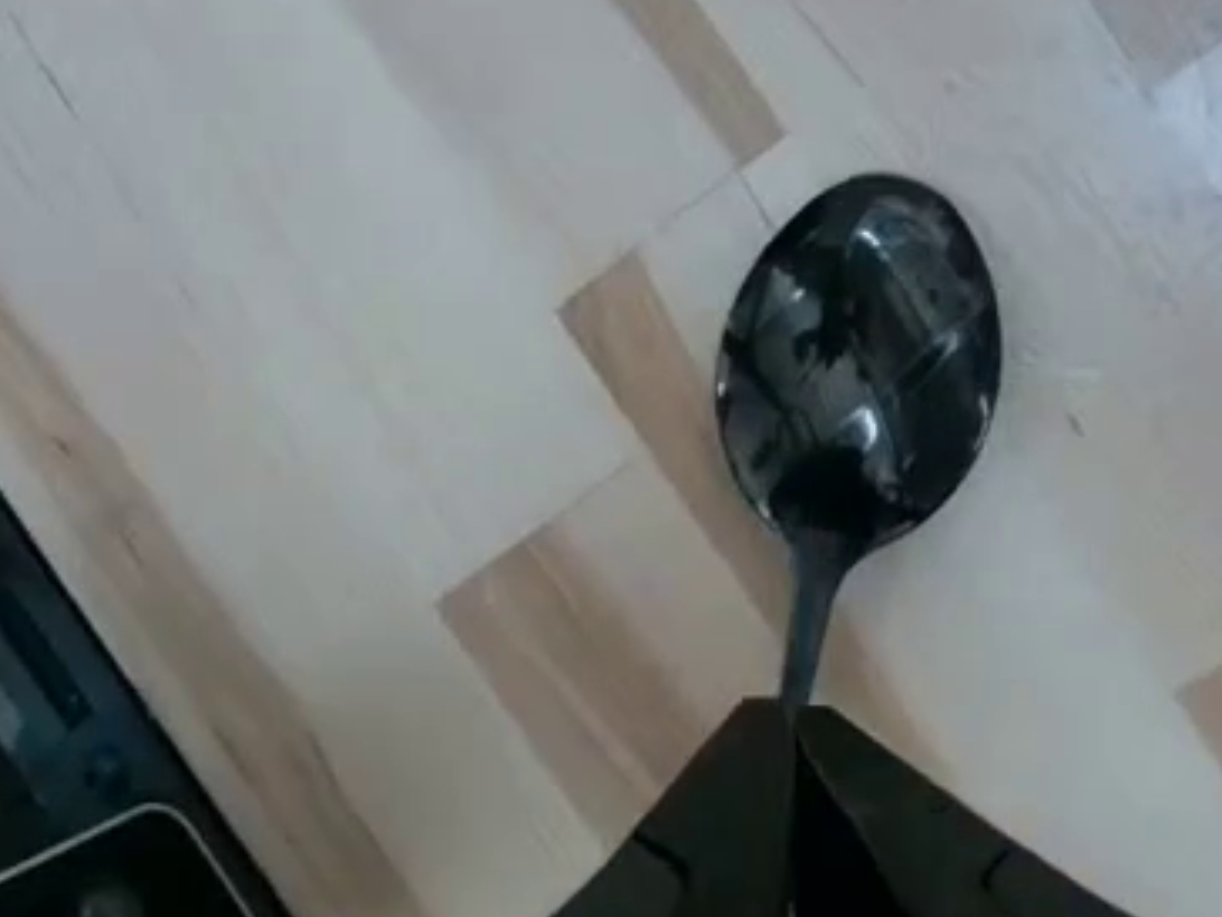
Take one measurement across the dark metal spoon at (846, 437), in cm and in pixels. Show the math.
True span ≈ 3.7 cm
Edges: (722, 350), (939, 503)
Span in the image = √((939 - 722)² + (503 - 350)²) = 266 px
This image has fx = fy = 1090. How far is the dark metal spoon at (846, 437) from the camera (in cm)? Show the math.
Distance from the camera = focal length × true span / span in the image = 1090 × 3.7 / 266 = 15.2 cm
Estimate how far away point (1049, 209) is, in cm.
15.3
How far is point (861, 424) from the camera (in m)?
0.146
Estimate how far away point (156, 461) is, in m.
0.179
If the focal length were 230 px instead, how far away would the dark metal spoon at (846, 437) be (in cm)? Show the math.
Distance from the camera = focal length × true span / span in the image = 230 × 3.7 / 266 = 3.2 cm
